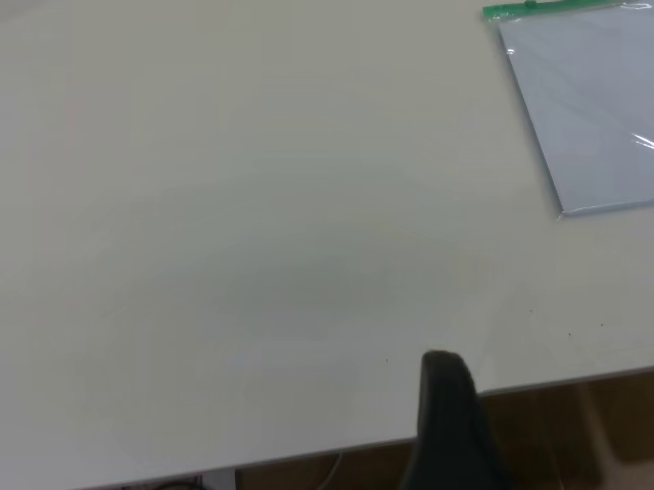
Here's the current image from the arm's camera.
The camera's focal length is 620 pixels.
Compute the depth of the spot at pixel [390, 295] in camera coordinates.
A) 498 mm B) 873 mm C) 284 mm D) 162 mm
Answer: A)
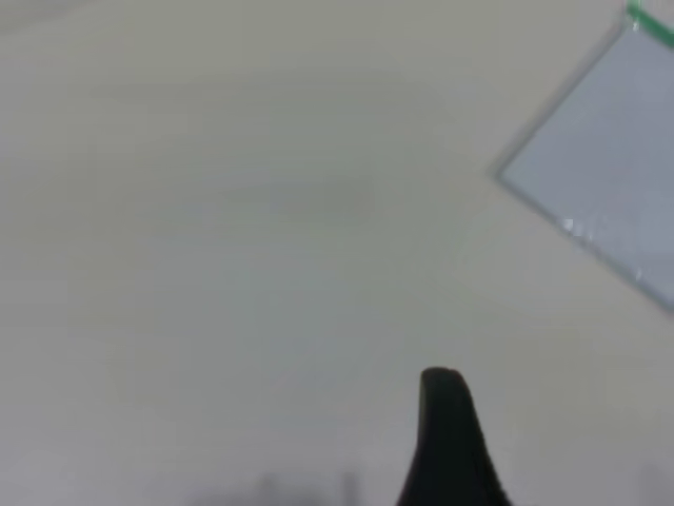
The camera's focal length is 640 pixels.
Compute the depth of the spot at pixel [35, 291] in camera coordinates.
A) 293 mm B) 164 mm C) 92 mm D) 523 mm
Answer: D)
